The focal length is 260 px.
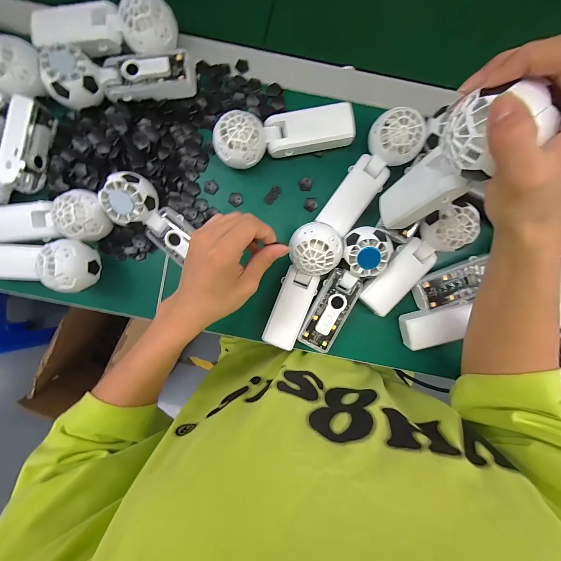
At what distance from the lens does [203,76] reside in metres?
0.349

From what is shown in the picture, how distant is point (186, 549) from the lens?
0.143 metres

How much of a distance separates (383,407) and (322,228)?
200 millimetres

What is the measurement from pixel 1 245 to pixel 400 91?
0.600 metres

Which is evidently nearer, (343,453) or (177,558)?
(177,558)

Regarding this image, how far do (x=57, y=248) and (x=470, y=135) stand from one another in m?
0.409

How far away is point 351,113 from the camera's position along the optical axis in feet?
1.074

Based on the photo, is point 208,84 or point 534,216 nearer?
point 534,216

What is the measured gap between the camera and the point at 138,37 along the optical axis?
311 millimetres

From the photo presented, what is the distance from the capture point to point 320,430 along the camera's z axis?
0.733 feet

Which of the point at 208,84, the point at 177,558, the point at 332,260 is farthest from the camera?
the point at 208,84

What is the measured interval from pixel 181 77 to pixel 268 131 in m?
0.122

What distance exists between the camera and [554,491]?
200mm

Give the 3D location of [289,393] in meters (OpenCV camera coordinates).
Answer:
(0.009, 0.113, 0.264)

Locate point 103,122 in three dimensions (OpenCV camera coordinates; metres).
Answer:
(-0.227, -0.203, 0.339)

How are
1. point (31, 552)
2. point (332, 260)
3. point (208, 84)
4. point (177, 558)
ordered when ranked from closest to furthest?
point (177, 558) → point (31, 552) → point (332, 260) → point (208, 84)

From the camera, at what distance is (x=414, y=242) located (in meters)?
0.339

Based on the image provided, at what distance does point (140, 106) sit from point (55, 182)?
0.152 metres

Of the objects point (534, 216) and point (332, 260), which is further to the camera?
point (332, 260)

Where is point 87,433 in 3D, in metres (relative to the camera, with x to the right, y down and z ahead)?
(-0.199, 0.158, 0.271)

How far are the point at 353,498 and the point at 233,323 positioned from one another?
223mm

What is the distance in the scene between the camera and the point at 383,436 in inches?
8.72

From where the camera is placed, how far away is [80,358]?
0.967 meters
